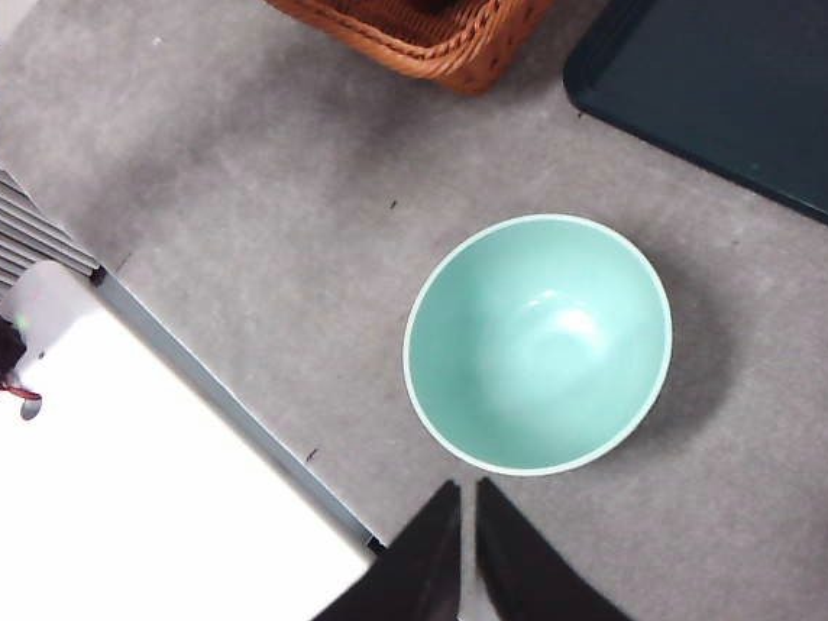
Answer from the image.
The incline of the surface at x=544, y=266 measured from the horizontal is 64°.
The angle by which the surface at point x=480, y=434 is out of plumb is 33°.
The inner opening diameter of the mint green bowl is 11.5 cm.
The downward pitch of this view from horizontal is 57°.
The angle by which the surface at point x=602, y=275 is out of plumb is 28°.
